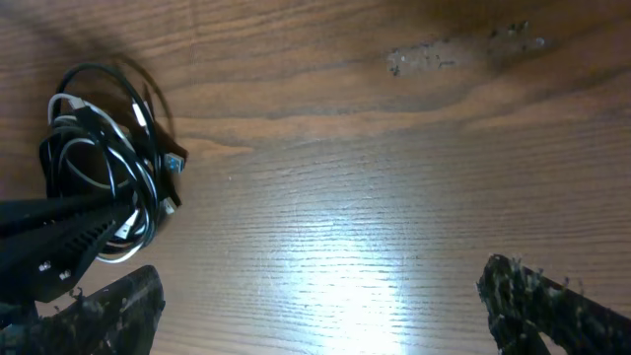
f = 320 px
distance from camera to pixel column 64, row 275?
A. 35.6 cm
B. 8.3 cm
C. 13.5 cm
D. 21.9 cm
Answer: D
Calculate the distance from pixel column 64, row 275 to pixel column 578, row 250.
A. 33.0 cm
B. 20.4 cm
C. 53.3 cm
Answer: A
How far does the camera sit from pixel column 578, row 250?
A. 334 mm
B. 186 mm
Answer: B
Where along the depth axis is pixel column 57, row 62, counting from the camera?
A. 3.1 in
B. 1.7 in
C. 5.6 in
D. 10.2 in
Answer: D
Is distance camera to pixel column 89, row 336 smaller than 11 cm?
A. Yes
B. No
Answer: A
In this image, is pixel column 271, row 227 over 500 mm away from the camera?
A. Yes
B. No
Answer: B
